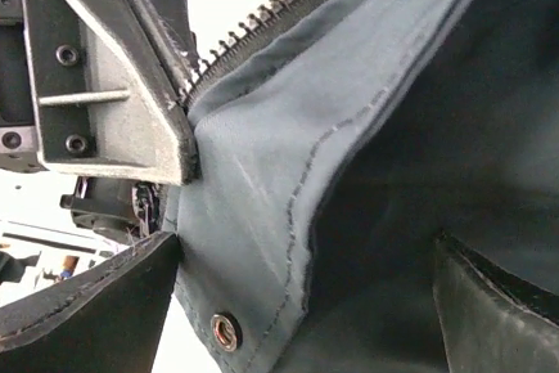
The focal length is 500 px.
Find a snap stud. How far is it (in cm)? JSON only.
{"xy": [226, 328], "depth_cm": 13.4}
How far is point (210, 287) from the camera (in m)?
0.138
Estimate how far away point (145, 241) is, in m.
0.136
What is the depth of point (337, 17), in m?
0.103
